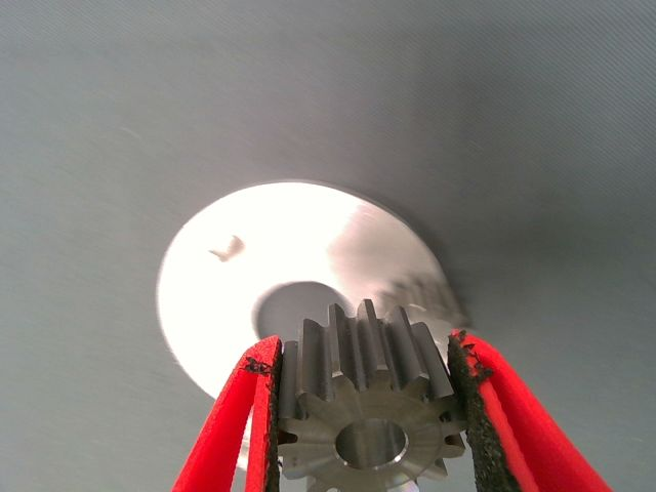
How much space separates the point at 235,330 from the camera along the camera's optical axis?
18.8 cm

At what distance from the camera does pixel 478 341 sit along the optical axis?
3.23 inches

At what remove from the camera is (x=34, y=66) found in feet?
0.498

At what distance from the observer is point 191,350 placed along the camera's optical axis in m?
0.195

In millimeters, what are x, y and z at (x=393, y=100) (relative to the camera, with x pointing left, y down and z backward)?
(-23, -55, -154)

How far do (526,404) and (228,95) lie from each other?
0.471 ft

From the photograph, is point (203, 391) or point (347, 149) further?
point (203, 391)

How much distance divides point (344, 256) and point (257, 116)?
0.226 feet

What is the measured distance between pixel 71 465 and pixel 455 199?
0.268 metres

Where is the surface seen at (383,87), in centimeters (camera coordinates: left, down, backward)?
(-1.9, -5.9, -15.2)

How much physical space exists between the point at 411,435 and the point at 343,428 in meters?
0.014

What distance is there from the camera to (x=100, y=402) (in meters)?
0.215

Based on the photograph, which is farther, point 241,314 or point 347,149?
point 241,314

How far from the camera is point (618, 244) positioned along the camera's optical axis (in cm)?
17.0

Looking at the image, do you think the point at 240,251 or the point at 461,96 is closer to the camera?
the point at 461,96

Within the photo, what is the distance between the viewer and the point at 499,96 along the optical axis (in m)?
0.151

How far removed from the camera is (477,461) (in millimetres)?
78
